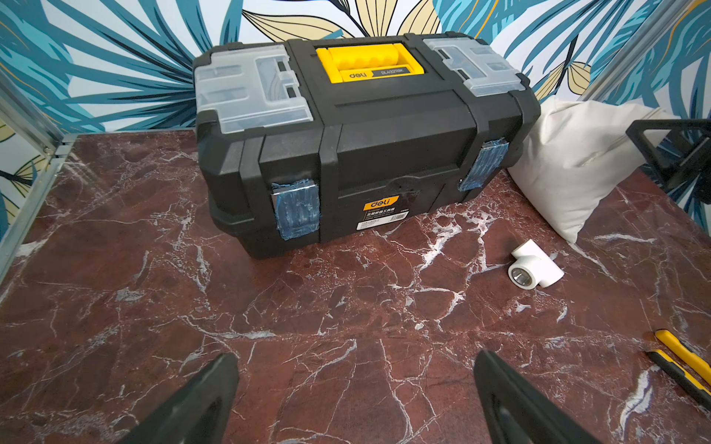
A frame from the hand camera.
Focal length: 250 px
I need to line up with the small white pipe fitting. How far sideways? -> Right by 25.1 cm.
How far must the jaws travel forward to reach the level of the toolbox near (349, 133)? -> About 18.6 cm.
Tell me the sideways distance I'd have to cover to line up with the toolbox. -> Left by 0.6 cm.
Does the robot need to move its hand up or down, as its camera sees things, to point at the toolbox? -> Up.
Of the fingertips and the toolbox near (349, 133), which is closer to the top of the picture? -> The toolbox near (349, 133).
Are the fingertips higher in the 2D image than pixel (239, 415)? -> Yes.
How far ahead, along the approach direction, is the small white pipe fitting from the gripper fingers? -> About 21.8 cm.
